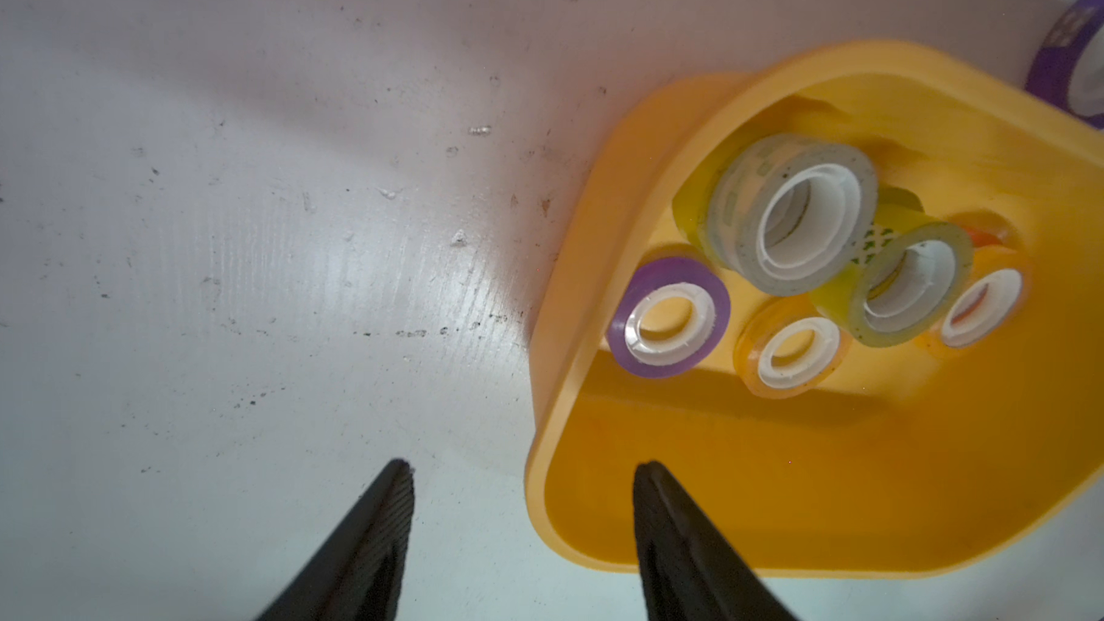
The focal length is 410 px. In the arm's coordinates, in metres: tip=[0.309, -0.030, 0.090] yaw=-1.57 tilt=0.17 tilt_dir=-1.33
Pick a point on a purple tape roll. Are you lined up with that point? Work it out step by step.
Purple tape roll: pixel (667, 278)
Where the gripper would land: (487, 301)
Gap right in the image ≈ 0.072 m
Gap up in the image ≈ 0.009 m
Image right, in the arm's axes = (cos(yaw), sin(yaw)) = (cos(-1.57), sin(-1.57)) = (0.001, -1.000)
Image up, in the arm's axes = (-sin(yaw), cos(yaw)) = (1.000, 0.001)
Move = gap right * image right + gap up * image up = 0.072 * (0.001, -1.000) + 0.009 * (1.000, 0.001) = (0.009, -0.072) m
Target = tip + move = (0.309, -0.030) + (0.009, -0.072) = (0.318, -0.102) m
Length of the move = sqrt(0.009^2 + (-0.072)^2) = 0.073 m
Lined up (within 0.02 m)? 0.073 >= 0.02, so no
